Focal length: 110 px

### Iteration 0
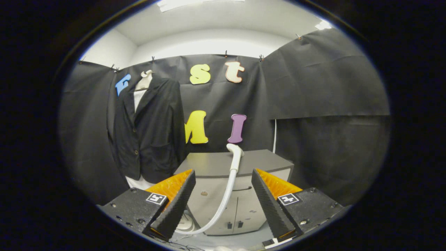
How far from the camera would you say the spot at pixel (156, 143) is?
17.3 inches

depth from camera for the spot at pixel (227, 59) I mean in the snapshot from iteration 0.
36.9 inches

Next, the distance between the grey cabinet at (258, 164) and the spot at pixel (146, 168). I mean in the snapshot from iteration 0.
21.5 inches


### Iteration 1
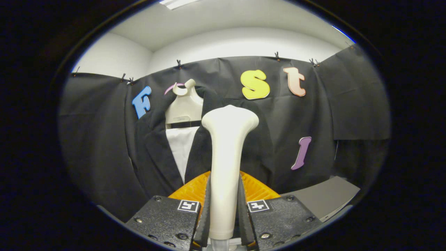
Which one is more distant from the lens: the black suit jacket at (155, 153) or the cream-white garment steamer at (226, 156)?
the black suit jacket

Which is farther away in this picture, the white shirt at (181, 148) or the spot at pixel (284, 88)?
the spot at pixel (284, 88)

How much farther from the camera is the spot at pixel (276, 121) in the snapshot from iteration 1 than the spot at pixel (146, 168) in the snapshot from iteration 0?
10.3 inches

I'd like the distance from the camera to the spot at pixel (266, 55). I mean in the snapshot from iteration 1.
26.8 inches


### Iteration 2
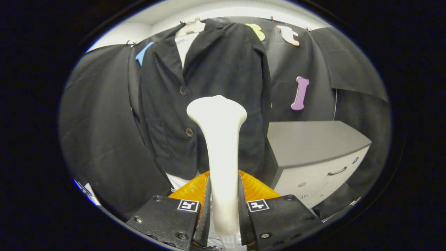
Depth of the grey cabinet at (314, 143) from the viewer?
11.0 inches

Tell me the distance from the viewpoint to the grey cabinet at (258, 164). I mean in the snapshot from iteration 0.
18.8 inches

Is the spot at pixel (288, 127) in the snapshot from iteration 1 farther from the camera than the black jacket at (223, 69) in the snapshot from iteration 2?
yep

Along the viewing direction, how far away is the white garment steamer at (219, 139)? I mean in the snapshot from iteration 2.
5.1 inches

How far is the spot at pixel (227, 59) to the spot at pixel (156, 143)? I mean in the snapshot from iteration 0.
41.8 inches

